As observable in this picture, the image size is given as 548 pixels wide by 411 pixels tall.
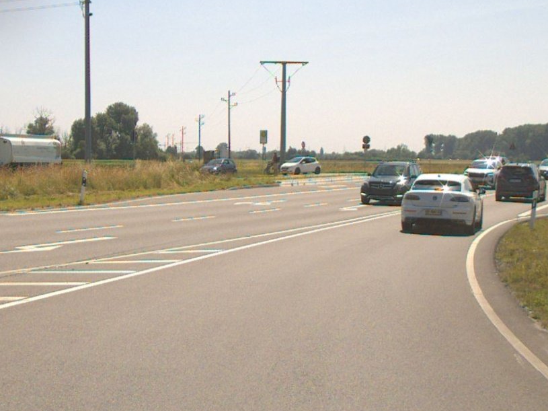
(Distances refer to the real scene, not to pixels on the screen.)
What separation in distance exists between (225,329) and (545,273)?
975cm

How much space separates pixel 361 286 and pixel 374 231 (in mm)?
12200

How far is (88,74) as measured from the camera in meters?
57.1

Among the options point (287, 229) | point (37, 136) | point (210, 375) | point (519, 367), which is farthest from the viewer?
point (37, 136)

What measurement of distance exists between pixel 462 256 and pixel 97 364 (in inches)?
528

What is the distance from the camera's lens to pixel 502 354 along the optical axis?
9.99 metres

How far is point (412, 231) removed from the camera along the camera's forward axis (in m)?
27.5

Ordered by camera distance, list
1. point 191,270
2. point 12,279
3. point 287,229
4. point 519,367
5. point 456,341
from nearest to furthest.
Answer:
point 519,367 < point 456,341 < point 12,279 < point 191,270 < point 287,229

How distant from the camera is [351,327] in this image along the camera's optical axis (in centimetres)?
1110

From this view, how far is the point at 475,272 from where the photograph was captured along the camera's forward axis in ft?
58.6

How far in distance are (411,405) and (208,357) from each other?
196 cm

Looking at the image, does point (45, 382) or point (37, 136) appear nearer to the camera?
point (45, 382)

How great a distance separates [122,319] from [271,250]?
953cm

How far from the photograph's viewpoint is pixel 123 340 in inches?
378

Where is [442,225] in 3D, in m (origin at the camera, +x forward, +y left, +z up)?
(27.29, -4.12, -0.45)

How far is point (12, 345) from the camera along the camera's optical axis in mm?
8893

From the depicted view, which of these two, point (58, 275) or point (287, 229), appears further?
point (287, 229)

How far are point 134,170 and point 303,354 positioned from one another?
4318cm

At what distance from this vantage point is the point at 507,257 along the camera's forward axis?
68.9 ft

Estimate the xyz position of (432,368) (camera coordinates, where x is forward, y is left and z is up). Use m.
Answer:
(9.03, -1.28, -1.26)

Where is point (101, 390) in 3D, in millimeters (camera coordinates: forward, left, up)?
(7546, 1208, -1232)

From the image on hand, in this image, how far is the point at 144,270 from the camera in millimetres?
15460

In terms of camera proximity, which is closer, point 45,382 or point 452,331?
point 45,382
